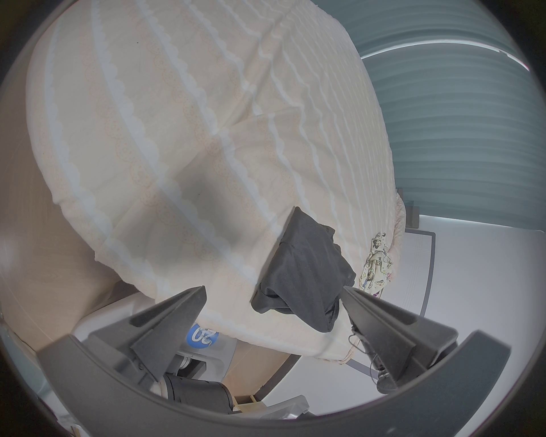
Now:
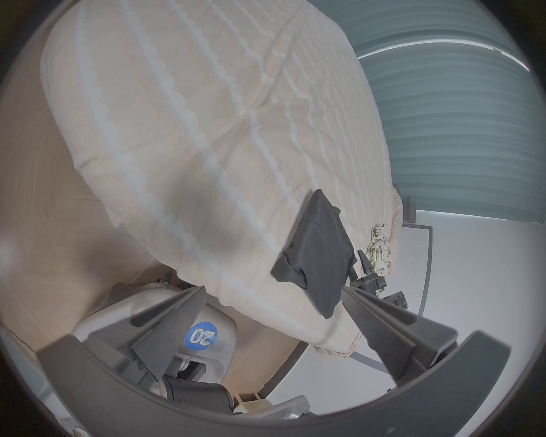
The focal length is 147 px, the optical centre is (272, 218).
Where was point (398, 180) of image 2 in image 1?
[402, 184]
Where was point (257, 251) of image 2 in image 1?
[235, 284]
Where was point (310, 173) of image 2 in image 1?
[300, 193]
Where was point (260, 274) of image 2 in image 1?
[238, 305]
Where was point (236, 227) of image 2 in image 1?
[209, 264]
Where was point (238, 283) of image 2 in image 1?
[215, 316]
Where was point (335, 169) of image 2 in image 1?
[331, 184]
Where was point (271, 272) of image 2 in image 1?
[251, 302]
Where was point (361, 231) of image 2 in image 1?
[359, 244]
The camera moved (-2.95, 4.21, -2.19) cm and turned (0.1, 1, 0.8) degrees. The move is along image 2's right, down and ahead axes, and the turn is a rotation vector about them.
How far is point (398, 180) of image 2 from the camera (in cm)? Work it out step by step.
Same point in image 1: (402, 184)
Lens distortion: too large to triangulate
Depth ≈ 138.0 cm
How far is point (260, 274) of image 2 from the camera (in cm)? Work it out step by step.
Same point in image 1: (238, 305)
Lens distortion: too large to triangulate
Depth ≈ 20.4 cm
